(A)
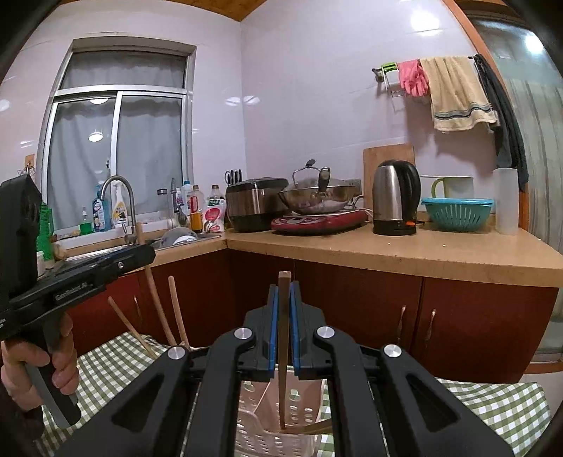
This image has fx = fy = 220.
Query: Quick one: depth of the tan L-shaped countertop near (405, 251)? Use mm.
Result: 419 mm
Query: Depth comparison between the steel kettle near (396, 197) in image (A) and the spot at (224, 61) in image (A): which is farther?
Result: the spot at (224, 61) in image (A)
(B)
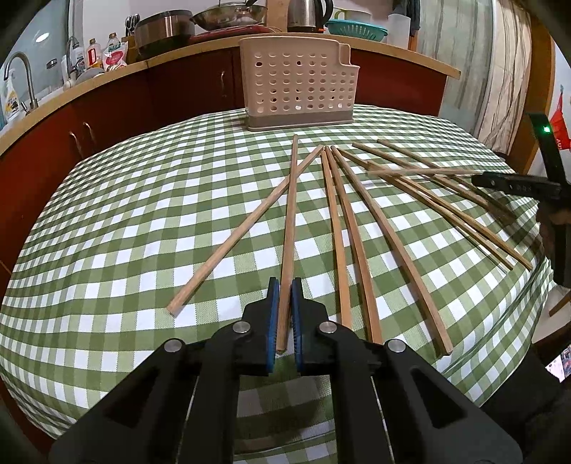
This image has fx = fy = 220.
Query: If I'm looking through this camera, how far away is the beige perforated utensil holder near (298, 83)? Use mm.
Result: 263 mm
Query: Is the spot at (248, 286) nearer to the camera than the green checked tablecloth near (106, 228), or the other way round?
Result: the spot at (248, 286)
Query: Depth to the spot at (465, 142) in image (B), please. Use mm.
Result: 359 mm
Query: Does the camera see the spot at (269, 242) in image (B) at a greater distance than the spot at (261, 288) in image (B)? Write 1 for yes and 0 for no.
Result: 1
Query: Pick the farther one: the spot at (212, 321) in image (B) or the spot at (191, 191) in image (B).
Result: the spot at (191, 191) in image (B)
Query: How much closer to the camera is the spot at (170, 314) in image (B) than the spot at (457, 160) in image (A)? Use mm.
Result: 525 mm
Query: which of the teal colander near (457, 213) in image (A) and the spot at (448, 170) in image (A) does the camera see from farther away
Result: the spot at (448, 170) in image (A)
